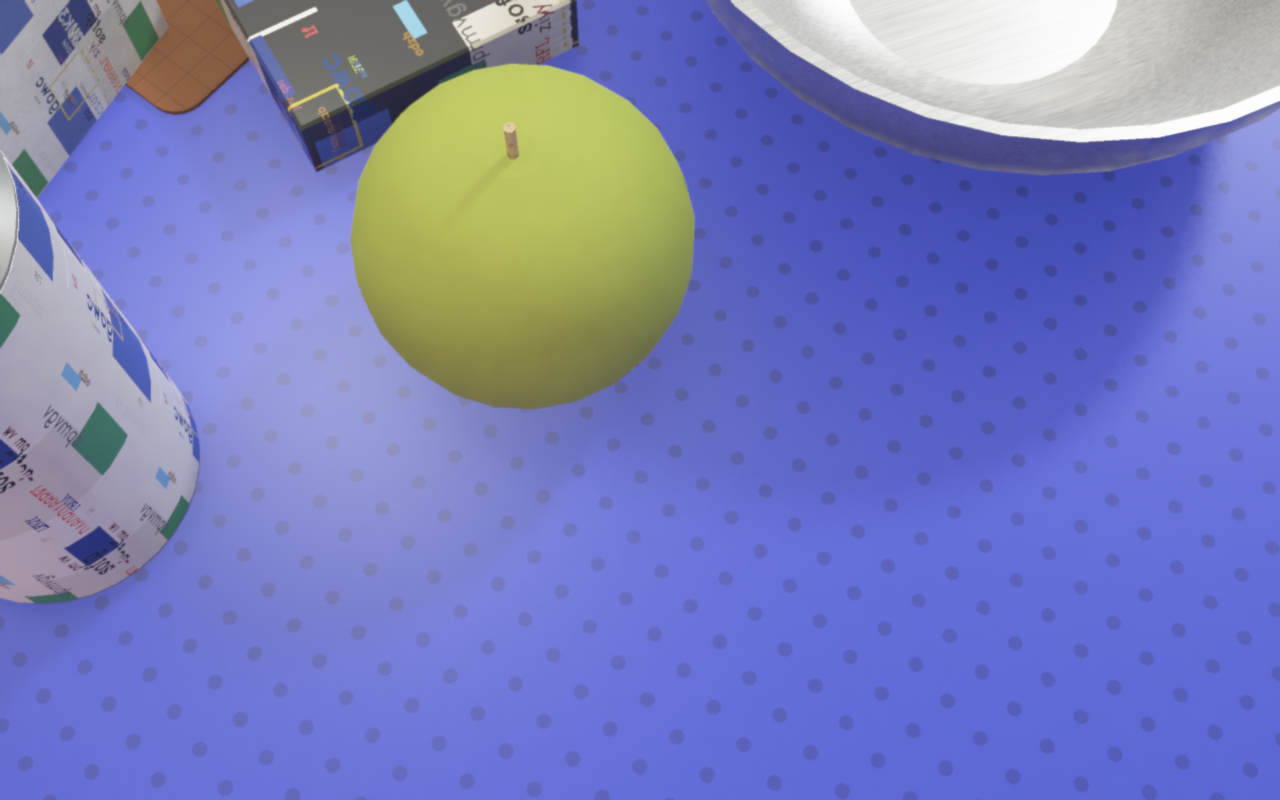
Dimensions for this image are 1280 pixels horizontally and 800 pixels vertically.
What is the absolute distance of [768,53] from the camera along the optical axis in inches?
13.04

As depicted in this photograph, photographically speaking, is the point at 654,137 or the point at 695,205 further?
the point at 695,205

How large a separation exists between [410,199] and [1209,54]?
219 mm

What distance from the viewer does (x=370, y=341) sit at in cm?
36.5

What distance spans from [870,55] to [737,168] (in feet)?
0.162

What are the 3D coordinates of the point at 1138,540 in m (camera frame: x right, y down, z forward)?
(0.120, 0.034, 0.347)

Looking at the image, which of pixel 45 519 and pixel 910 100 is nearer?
pixel 45 519

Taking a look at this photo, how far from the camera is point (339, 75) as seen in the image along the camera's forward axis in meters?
0.368

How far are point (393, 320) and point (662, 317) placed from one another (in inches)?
2.34

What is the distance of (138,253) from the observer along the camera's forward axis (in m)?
0.374

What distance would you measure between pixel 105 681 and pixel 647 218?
0.164 meters

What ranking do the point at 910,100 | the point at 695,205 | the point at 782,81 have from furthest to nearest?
1. the point at 695,205
2. the point at 782,81
3. the point at 910,100

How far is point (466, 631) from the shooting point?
337 mm

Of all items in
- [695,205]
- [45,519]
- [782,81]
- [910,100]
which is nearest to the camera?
[45,519]

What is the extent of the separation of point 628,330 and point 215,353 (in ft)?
0.379

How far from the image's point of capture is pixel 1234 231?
0.380m

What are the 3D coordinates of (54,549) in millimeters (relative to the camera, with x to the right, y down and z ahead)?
(-124, 32, 305)

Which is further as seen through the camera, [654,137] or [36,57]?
[36,57]

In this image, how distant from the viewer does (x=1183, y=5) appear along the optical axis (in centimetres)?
39.6

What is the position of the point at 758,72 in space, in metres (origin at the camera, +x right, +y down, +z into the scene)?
(0.033, -0.090, 0.397)

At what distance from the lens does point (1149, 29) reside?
0.396 metres

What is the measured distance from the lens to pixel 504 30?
1.227 feet

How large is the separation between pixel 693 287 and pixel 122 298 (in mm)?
146
